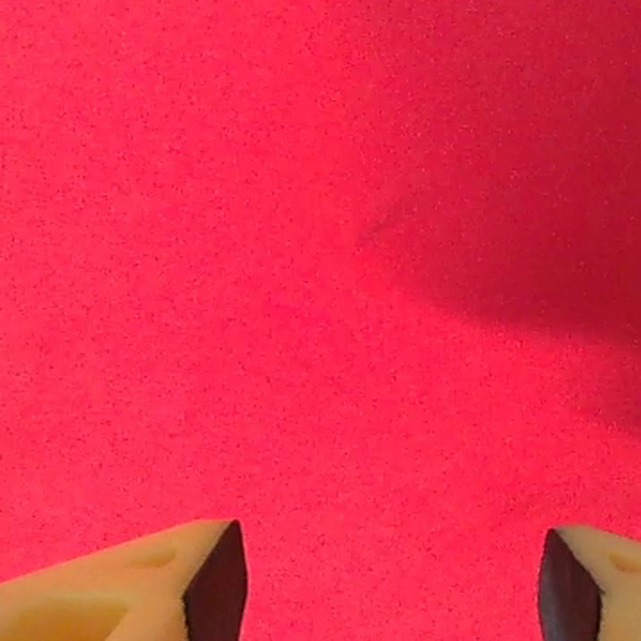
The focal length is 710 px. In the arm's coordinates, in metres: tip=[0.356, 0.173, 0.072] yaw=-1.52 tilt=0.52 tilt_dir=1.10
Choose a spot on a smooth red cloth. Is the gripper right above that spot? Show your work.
Smooth red cloth: at (409, 224)
Going straight down, the gripper lands at: (507, 426)
Error right in the picture ≈ -0.022 m
Error up in the picture ≈ 0.038 m
Picture right, in the arm's axes = (cos(yaw), sin(yaw)) = (cos(-1.52), sin(-1.52)) = (0.051, -0.999)
Picture up, in the arm's axes = (-sin(yaw), cos(yaw)) = (0.999, 0.051)
Move = error right × picture right + error up × picture up = -0.022 × (0.051, -0.999) + 0.038 × (0.999, 0.051) = (0.037, 0.024) m
Goal = tip + move = (0.356, 0.173) + (0.037, 0.024) = (0.393, 0.197) m
Length of the move = √(0.037² + 0.024²) = 0.044 m
Lined up (within 0.02 m)? 0.044 ≥ 0.02, so no
